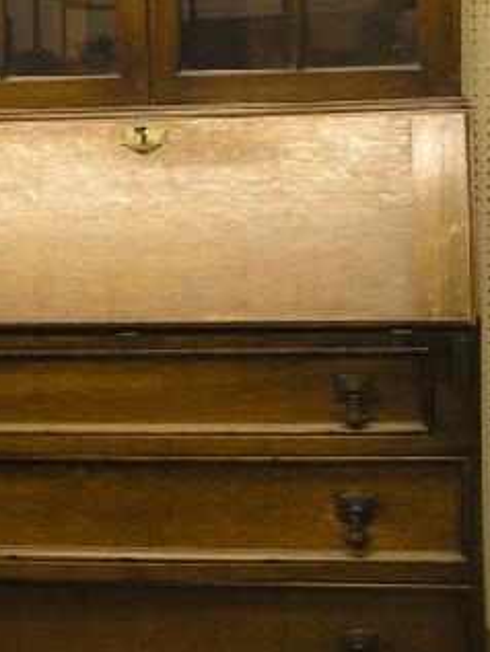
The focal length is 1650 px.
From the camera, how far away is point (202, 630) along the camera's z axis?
9.15 feet

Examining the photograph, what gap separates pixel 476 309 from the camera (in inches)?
105

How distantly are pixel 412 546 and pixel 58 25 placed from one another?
1.09m

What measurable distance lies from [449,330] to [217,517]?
1.62ft

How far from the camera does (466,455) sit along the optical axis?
2.70 metres

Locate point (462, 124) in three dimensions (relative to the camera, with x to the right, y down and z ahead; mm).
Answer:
(369, -342, 2798)

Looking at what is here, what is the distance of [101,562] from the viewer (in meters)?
2.78

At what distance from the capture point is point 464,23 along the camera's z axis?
3205mm

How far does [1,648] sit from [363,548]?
641mm

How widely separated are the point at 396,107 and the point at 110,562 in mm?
910

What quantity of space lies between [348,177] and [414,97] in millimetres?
189

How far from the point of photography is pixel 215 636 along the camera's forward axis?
2788mm

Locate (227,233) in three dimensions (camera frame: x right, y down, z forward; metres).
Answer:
(-0.03, -0.16, 2.78)

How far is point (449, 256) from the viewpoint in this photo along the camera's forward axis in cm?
270

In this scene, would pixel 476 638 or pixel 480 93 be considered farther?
pixel 480 93

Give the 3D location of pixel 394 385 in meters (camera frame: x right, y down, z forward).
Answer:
(0.24, 0.10, 2.70)

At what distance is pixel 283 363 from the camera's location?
271 centimetres

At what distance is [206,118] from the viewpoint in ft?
9.43

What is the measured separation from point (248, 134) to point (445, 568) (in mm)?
800

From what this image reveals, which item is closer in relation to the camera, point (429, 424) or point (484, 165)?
point (429, 424)
